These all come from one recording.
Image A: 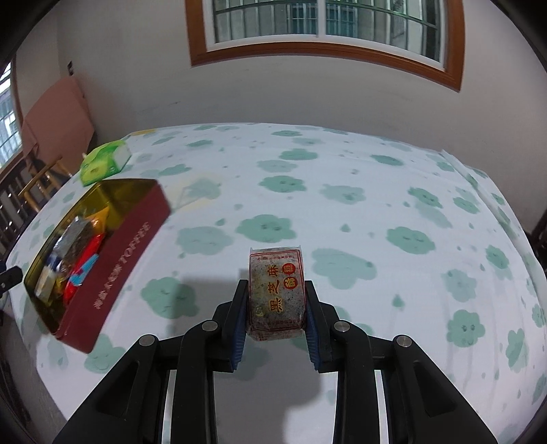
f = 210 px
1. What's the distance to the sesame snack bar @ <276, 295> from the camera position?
10.1 centimetres
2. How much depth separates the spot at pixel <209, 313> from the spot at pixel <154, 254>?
3.3 centimetres
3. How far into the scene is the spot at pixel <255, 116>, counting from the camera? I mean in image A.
106.3 centimetres
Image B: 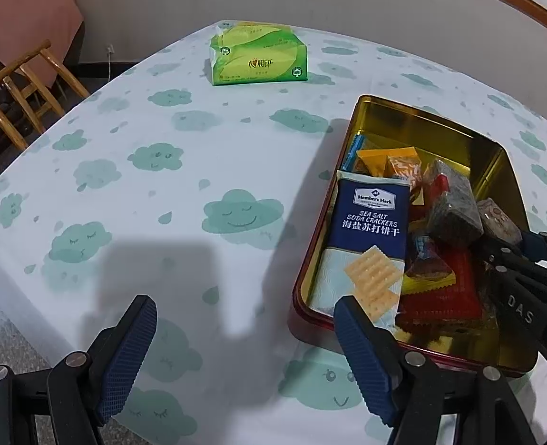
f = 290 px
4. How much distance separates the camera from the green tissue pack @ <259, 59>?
34.9 centimetres
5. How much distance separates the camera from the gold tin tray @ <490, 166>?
25.8 centimetres
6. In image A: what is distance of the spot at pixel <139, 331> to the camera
13.1 centimetres
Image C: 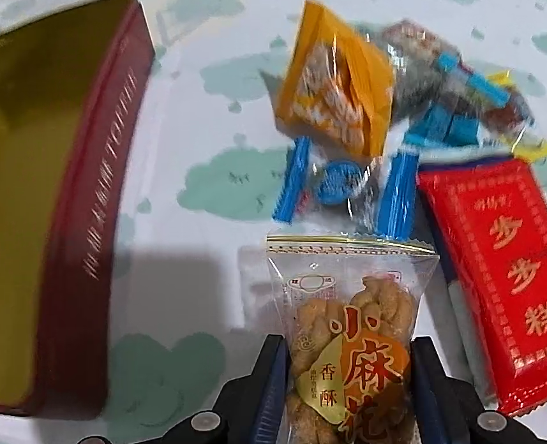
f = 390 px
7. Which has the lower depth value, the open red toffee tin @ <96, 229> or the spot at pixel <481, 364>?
The spot at pixel <481, 364>
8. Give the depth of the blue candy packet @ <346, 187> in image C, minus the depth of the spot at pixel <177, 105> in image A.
-92.6 centimetres
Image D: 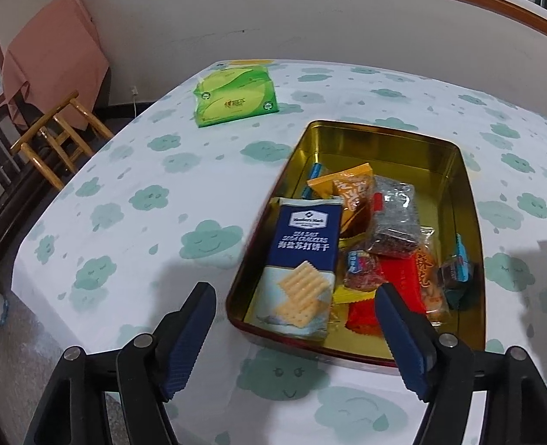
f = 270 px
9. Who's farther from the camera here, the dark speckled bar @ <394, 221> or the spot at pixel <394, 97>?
The spot at pixel <394, 97>
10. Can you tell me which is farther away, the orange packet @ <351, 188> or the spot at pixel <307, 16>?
The spot at pixel <307, 16>
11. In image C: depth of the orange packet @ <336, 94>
16.1 centimetres
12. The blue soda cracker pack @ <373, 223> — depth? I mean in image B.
18.8 centimetres
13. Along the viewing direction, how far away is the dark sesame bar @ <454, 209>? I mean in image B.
16.3 centimetres
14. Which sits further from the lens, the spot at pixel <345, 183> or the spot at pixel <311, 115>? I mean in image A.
The spot at pixel <311, 115>
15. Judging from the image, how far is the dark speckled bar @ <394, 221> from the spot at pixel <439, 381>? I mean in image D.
13.2 centimetres
